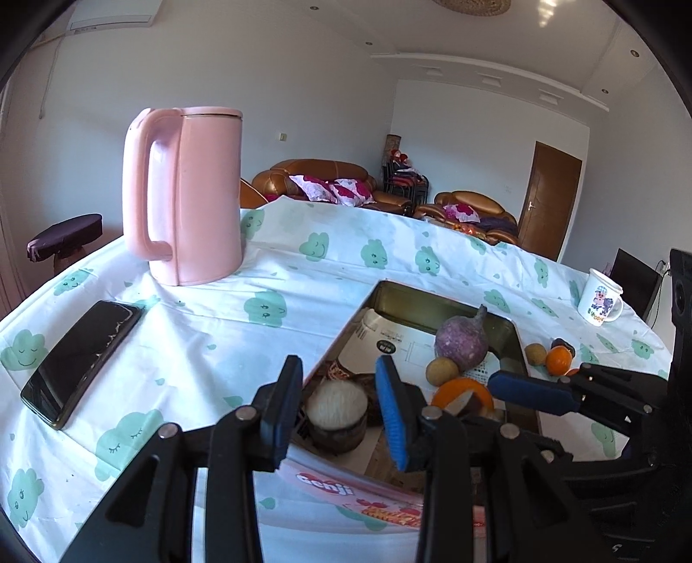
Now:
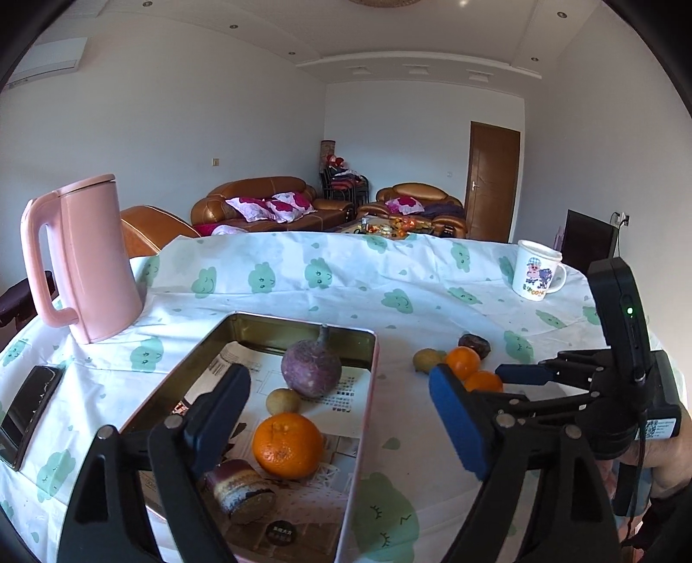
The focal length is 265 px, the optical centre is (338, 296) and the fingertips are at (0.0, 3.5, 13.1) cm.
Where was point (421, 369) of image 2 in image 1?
[531, 360]
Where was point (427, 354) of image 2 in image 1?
[539, 348]
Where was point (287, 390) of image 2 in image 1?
[448, 359]
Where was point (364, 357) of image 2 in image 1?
[493, 341]
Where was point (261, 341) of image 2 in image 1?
[398, 313]
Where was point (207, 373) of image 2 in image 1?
[354, 337]
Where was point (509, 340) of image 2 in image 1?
[583, 351]
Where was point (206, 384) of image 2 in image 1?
[355, 348]
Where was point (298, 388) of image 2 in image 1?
[458, 359]
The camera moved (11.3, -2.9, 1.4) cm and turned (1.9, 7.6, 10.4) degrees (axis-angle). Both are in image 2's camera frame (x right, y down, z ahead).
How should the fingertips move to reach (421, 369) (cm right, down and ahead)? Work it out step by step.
In image 1: (531, 360)
Lens distortion: too large to triangulate
Depth ~ 24.5 cm
Right of the camera ~ 8.2 cm
Down from the camera ~ 7.2 cm
Offset = (right, down, depth) - fingertips = (8.2, 7.2, 24.5) - (0.0, 3.5, 13.1) = (8.2, 3.7, 11.4) cm
Would the fingertips close on that exact spot? no
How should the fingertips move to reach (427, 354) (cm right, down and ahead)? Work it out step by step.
In image 1: (539, 348)
Lens distortion: too large to triangulate
Depth ~ 24.5 cm
Right of the camera ~ 8.8 cm
Down from the camera ~ 5.7 cm
Offset = (right, down, depth) - fingertips = (8.8, 5.7, 24.5) - (0.0, 3.5, 13.1) = (8.8, 2.2, 11.4) cm
Would the fingertips close on that exact spot? no
